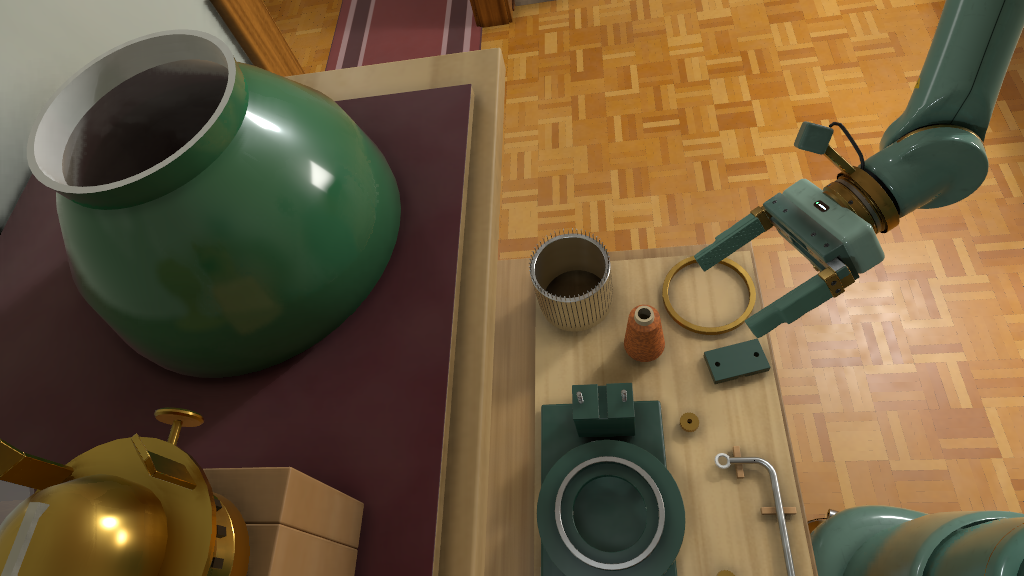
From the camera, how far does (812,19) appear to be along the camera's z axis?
86.90 inches

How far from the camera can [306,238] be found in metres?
0.259

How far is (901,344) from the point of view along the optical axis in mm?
1591

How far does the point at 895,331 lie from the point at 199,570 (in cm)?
181.1

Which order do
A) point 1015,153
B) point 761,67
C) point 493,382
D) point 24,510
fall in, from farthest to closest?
1. point 761,67
2. point 1015,153
3. point 493,382
4. point 24,510

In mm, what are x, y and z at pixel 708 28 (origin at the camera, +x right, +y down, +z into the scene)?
(722, -954, 2280)

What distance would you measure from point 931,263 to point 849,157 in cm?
40.9

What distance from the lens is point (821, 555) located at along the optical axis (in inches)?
46.14

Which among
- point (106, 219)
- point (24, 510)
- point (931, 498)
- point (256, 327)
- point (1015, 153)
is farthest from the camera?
point (1015, 153)

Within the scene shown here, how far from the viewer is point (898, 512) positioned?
1.184 metres

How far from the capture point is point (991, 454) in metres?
1.431

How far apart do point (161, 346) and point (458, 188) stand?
15.4cm

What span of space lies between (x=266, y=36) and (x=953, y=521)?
1.137 metres

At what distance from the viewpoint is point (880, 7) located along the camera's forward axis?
2.176 m

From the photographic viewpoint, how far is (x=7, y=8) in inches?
15.19

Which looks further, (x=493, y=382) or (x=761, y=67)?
(x=761, y=67)

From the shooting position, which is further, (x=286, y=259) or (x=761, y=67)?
(x=761, y=67)

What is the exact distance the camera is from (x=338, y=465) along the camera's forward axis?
0.838 feet

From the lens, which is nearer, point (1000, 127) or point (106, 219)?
point (106, 219)

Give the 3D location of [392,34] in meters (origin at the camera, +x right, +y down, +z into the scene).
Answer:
(-0.500, -1.060, 2.594)

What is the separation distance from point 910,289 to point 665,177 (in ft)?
2.464

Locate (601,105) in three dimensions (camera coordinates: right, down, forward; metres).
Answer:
(0.316, -0.644, 2.189)

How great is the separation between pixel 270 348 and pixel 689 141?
196.1cm
